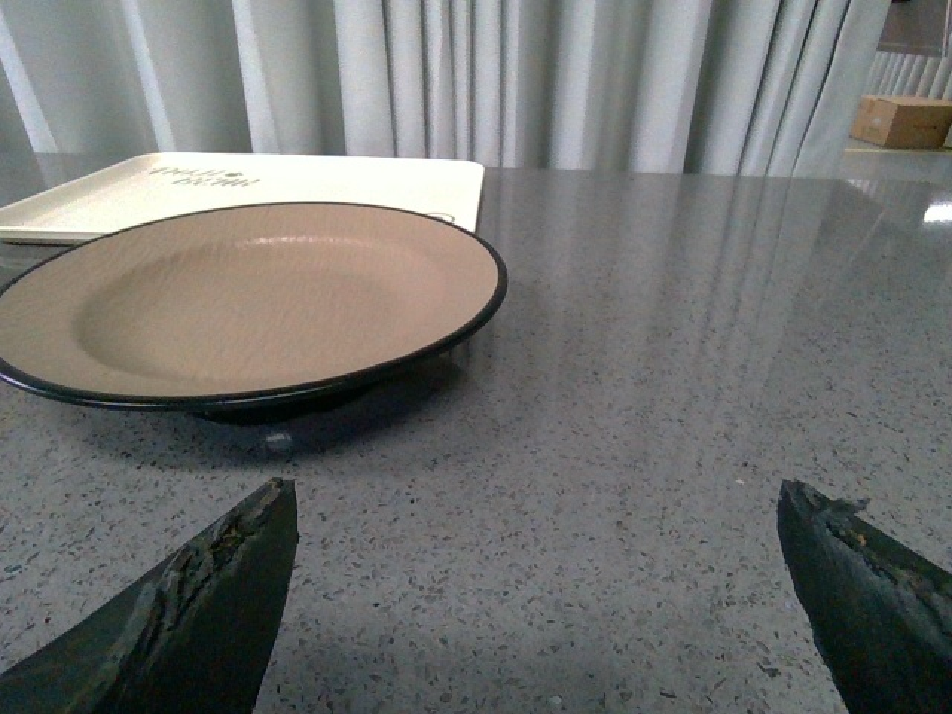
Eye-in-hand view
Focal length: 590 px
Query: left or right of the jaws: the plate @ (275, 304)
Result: For alignment with the plate @ (275, 304), the direction of travel is left.
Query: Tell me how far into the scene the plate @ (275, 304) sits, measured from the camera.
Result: The camera sees the plate @ (275, 304) at a depth of 309 mm.
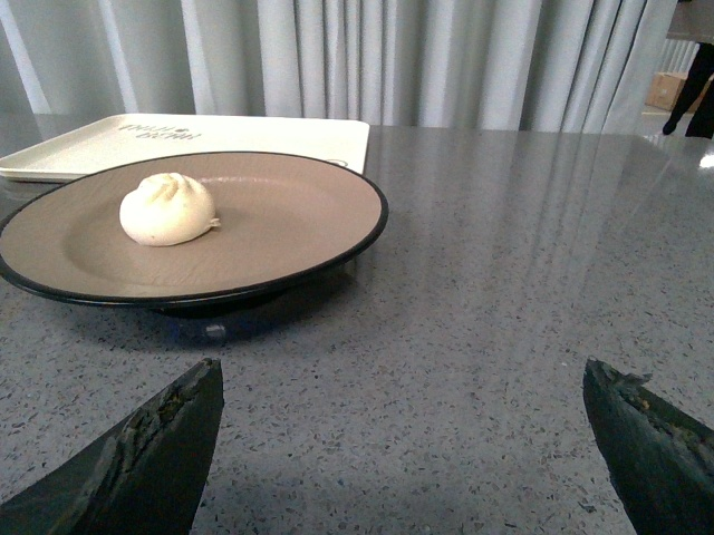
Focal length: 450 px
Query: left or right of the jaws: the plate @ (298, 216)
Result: For alignment with the plate @ (298, 216), the direction of travel is left.
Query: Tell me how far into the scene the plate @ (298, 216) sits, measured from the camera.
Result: The camera sees the plate @ (298, 216) at a depth of 321 mm.
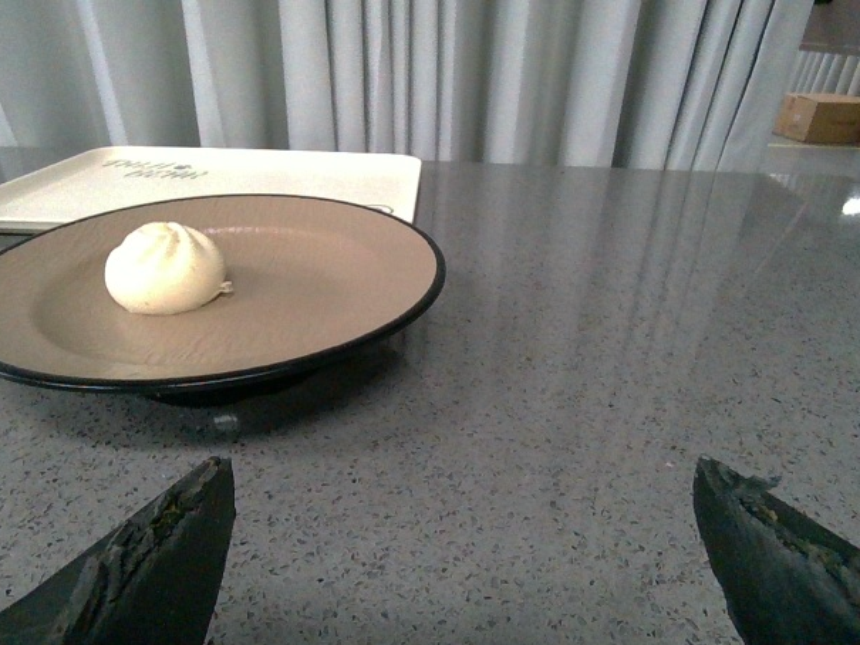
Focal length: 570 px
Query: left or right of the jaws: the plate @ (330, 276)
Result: For alignment with the plate @ (330, 276), the direction of travel is left.
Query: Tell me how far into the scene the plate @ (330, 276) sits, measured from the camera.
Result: The camera sees the plate @ (330, 276) at a depth of 322 mm.
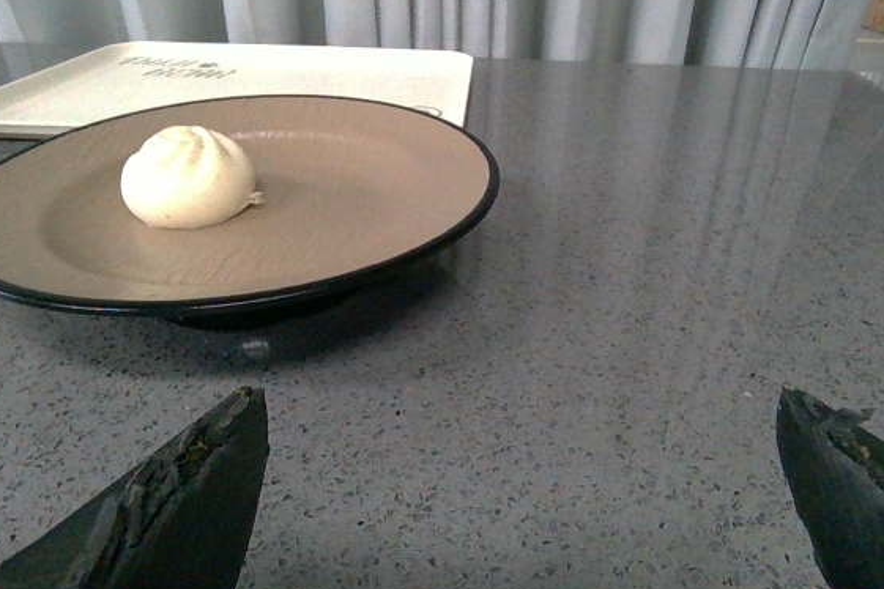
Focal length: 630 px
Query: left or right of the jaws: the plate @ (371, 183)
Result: For alignment with the plate @ (371, 183), the direction of travel is left.
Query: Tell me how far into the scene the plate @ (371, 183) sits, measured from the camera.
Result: The camera sees the plate @ (371, 183) at a depth of 324 mm.
